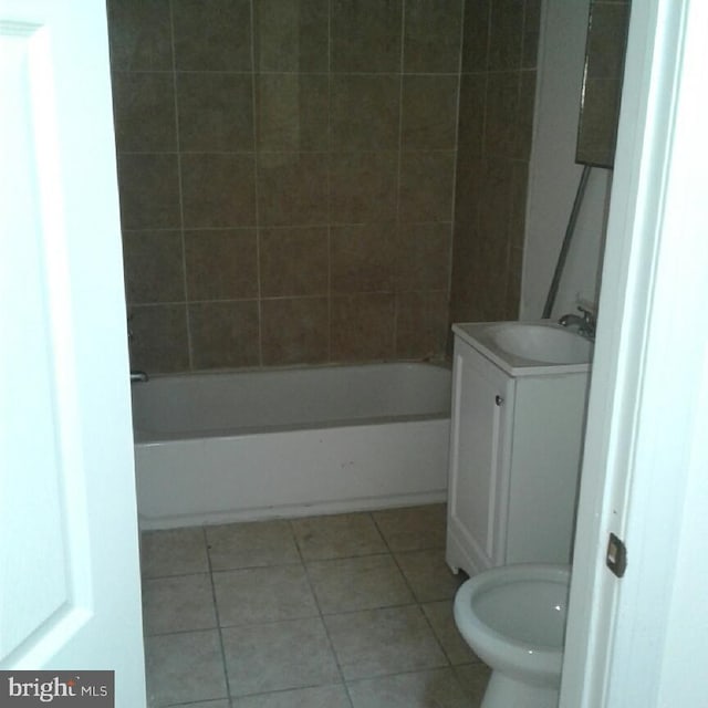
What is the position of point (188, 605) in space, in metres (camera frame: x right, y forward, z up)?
(-0.53, 2.65, -0.80)

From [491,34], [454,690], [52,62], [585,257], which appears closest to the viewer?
[52,62]

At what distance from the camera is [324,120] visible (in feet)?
12.0

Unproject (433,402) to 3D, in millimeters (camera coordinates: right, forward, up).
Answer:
(373, 3936, -227)

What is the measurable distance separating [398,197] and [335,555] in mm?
1707

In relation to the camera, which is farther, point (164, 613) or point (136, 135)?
point (136, 135)

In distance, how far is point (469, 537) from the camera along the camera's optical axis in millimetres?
2672

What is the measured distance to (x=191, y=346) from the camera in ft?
12.5

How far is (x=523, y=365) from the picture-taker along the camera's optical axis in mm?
2311

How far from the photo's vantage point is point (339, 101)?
365 centimetres

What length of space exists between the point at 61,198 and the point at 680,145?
0.68m

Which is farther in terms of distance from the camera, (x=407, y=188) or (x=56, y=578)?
(x=407, y=188)

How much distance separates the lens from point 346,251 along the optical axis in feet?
12.7

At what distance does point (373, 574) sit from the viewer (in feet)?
9.30

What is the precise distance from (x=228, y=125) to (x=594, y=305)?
1.78 meters

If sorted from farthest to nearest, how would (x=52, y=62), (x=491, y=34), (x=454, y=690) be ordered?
1. (x=491, y=34)
2. (x=454, y=690)
3. (x=52, y=62)

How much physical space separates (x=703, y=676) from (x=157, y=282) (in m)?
2.97

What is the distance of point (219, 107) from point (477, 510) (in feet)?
6.69

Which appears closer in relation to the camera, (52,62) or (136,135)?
(52,62)

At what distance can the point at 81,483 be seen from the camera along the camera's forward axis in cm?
97

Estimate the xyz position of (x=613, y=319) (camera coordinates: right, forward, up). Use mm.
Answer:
(332, 1068, 45)

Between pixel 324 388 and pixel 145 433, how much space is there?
3.49 ft

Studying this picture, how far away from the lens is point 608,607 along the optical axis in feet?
3.68
